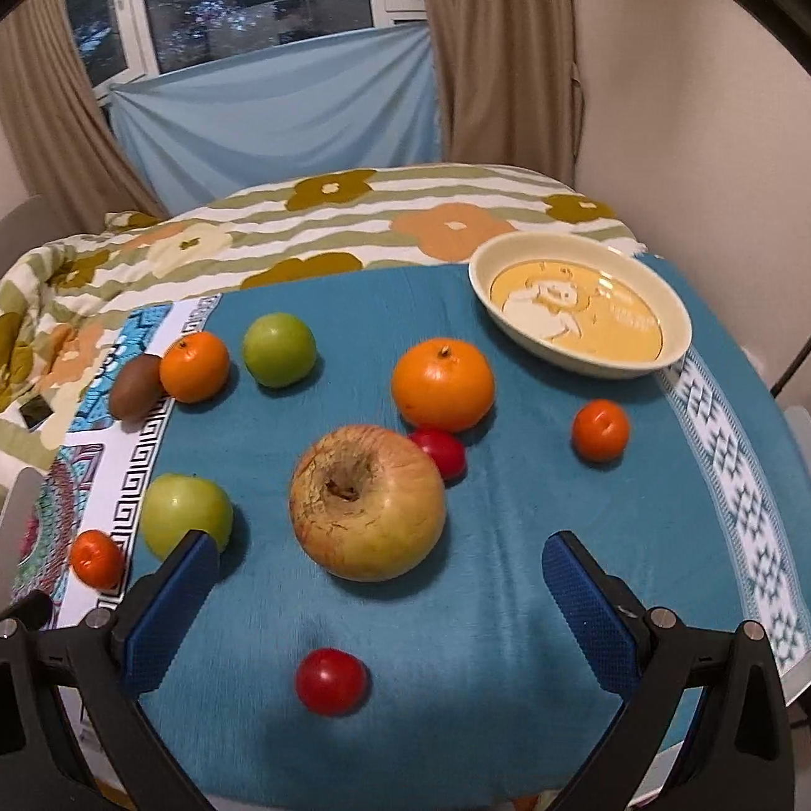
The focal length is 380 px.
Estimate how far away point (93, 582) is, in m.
0.171
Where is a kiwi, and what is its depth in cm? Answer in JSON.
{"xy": [136, 395], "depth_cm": 25.5}
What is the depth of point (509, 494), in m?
0.206
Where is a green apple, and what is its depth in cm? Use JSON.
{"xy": [185, 513], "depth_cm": 16.9}
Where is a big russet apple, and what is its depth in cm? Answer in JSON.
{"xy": [367, 503], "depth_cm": 15.1}
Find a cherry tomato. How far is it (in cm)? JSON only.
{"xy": [330, 680], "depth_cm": 13.6}
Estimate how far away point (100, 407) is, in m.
0.287
